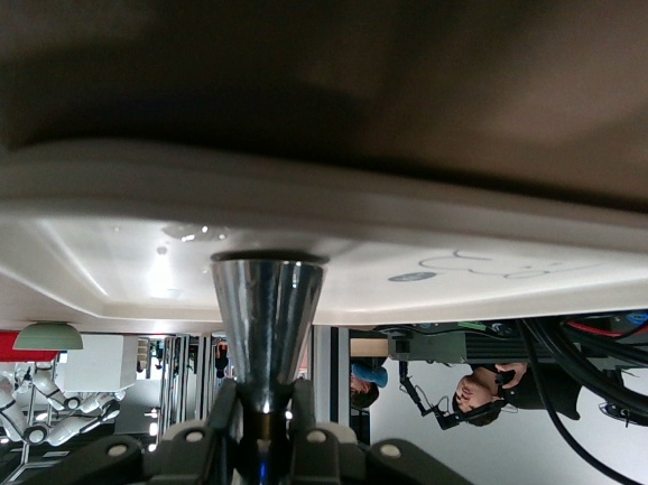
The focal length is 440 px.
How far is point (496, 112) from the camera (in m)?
0.064
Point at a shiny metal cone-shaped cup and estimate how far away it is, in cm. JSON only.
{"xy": [268, 294], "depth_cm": 13.3}
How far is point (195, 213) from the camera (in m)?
0.068
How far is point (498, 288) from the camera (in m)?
0.210
